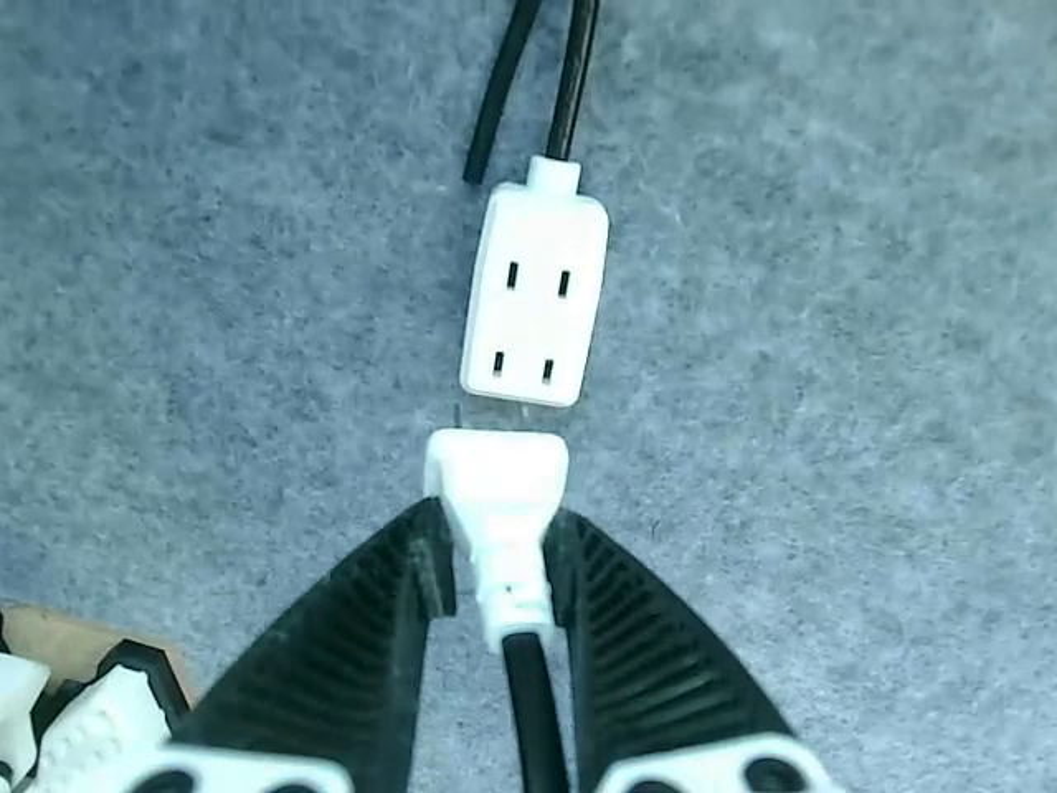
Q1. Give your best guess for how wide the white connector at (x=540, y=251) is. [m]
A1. 0.029

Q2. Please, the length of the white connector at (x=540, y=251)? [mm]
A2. 56

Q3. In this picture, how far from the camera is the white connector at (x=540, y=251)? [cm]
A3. 16.7

